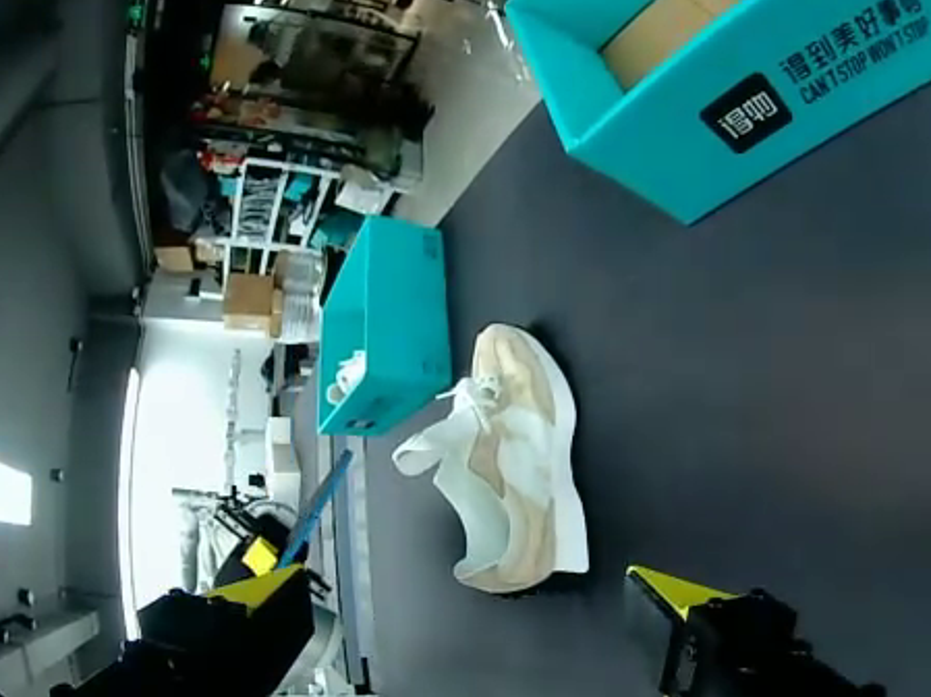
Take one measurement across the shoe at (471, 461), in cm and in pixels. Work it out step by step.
Actual span ≈ 16.4 cm
Edge pixels: (399, 468), (568, 453)
Span in pixels = sqrt((568 - 399)^2 + (468 - 453)^2) = 170 px
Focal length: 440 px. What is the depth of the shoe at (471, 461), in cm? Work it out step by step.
Distance = focal length * actual span / span in pixels = 440 * 16.4 / 170 = 42.4 cm
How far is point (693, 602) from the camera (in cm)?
8.0
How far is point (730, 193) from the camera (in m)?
0.263
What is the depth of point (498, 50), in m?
2.219
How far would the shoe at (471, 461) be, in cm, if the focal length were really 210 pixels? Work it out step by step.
Distance = focal length * actual span / span in pixels = 210 * 16.4 / 170 = 20.3 cm
